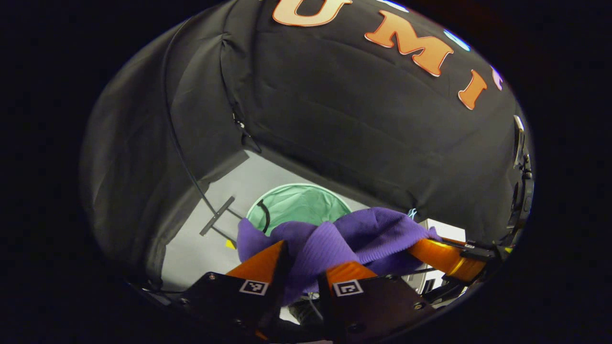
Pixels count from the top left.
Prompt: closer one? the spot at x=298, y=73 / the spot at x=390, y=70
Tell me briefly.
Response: The spot at x=390, y=70 is nearer the lens.

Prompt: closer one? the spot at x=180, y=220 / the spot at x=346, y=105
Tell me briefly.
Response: The spot at x=346, y=105 is nearer the lens.

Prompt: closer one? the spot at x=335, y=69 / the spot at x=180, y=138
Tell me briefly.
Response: The spot at x=335, y=69 is nearer the lens.

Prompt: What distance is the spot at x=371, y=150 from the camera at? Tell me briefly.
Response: Somewhere near 70.7 centimeters.

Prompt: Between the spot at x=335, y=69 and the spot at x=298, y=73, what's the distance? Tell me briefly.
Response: It's about 15.4 centimeters.

